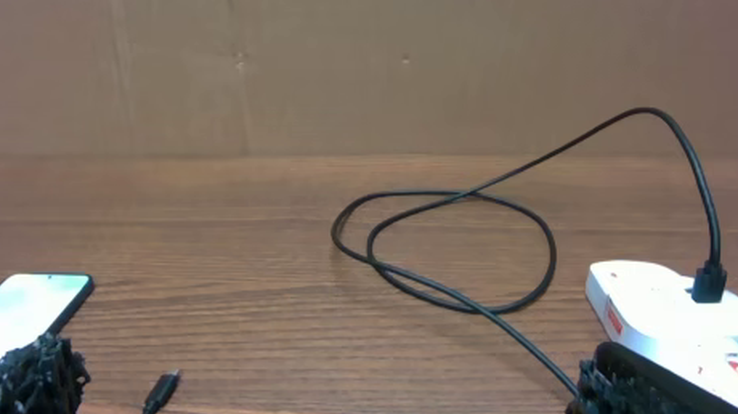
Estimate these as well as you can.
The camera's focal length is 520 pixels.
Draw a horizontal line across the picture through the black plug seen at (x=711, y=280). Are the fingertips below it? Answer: Yes.
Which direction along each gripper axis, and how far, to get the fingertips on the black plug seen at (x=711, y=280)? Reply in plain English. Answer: You'd move 8.2 inches to the right, 4.0 inches down and 6.6 inches forward.
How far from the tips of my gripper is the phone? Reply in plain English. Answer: That's about 14.9 inches.
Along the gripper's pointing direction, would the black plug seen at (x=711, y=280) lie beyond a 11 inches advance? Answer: no
